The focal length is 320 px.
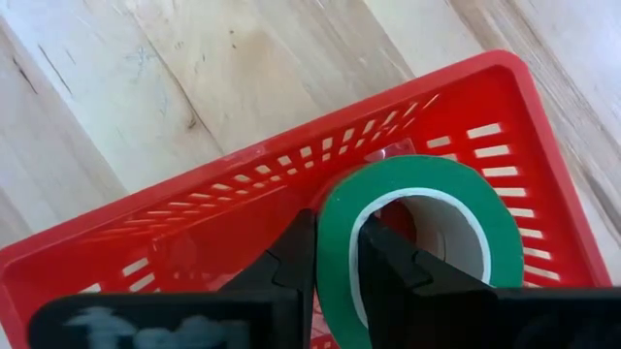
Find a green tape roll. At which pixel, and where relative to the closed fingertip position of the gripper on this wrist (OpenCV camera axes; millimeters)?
[417,218], offset (33, 0, 20)

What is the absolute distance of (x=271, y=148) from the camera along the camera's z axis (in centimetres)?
7.9

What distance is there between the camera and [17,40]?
13.7 cm

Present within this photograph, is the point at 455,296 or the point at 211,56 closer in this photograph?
the point at 455,296

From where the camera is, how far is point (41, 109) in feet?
0.459

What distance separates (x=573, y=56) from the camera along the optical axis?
147mm

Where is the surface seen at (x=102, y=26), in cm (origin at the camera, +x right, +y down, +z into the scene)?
(-9.1, -6.4, 13.8)

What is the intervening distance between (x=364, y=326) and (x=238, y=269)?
0.246 ft

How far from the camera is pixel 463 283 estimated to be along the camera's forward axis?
0.060 metres

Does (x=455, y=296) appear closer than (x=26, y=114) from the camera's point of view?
Yes

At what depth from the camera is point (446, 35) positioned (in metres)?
0.145

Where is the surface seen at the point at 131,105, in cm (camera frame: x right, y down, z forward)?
(-8.0, -3.0, 14.1)

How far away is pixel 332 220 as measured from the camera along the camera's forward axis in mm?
91

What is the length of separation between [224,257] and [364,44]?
0.381ft

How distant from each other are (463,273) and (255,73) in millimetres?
117

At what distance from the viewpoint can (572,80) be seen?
0.487 feet

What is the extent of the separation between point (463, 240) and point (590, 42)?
12.5cm

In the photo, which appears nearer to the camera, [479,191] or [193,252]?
[479,191]
